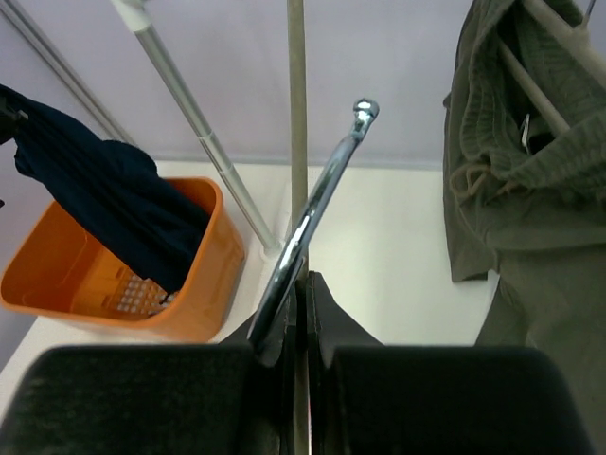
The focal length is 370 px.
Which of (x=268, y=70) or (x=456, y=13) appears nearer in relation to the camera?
(x=456, y=13)

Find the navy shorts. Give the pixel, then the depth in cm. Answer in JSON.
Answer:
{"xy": [104, 209], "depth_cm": 52.6}

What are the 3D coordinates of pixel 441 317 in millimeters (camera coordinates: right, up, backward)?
(212, -134, -580)

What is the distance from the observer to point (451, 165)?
44.8 cm

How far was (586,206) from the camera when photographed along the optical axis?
0.859 feet

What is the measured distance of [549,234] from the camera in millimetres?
279

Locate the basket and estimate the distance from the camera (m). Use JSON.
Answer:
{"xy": [199, 303], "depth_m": 0.573}

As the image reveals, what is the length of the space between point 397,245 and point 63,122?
0.537 meters

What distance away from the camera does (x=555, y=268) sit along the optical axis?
0.953ft

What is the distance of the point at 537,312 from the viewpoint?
1.146 feet

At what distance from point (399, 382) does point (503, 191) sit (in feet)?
1.250

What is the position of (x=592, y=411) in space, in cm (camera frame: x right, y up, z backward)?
(23.3, -14.7, -30.0)

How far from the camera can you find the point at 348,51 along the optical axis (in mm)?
598

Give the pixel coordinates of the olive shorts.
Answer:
(530, 190)

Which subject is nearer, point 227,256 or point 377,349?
point 377,349

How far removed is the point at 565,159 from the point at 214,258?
492mm

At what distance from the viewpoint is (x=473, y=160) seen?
33.1 cm

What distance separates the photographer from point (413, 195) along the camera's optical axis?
0.723 m

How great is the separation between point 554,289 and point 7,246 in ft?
3.078

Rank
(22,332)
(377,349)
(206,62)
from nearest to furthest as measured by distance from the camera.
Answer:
1. (377,349)
2. (206,62)
3. (22,332)
